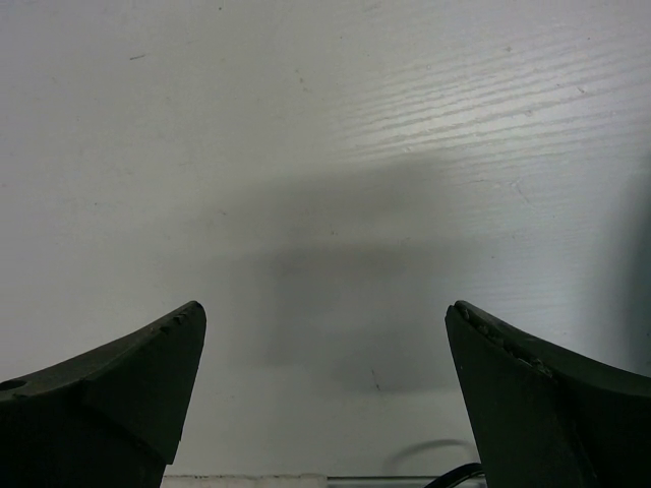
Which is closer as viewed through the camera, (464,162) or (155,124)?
(464,162)

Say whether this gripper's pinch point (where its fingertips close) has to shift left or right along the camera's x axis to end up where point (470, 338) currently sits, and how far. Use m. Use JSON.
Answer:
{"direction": "right", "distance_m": 0.046}

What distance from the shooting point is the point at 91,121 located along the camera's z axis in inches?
9.09

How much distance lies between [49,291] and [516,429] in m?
0.286

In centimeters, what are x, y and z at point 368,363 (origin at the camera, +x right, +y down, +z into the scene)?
(2.2, 6.7, 22.9)

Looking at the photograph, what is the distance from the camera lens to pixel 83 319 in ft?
0.861

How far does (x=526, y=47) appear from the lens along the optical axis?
180 millimetres

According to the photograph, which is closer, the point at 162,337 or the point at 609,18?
the point at 162,337

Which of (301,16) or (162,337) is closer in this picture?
(162,337)

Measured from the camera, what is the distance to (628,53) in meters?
0.173

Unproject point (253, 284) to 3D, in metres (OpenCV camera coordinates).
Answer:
(-0.045, 0.022, 0.233)

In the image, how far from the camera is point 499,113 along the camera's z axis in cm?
18.8

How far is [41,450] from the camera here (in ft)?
0.209

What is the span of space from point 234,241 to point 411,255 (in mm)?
100

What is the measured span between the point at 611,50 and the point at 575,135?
0.124 feet

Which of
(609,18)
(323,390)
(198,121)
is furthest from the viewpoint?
(323,390)

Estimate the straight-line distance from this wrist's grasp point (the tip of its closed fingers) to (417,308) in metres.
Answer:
0.084

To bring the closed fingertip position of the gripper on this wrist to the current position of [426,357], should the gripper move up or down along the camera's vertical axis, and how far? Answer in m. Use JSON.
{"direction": "down", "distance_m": 0.038}

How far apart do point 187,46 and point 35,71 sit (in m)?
0.099

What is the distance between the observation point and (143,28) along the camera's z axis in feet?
0.700

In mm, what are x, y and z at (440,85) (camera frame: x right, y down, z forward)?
(53, -77, 191)

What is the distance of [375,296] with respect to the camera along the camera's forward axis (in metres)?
0.220

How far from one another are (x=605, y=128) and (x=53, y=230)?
1.030 ft

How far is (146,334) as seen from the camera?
0.106 m

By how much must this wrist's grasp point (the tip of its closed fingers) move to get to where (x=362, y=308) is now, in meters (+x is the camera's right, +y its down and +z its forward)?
(0.020, 0.011, 0.074)

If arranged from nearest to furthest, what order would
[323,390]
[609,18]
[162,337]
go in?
[162,337] < [609,18] < [323,390]

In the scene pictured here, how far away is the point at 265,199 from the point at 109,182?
99 millimetres
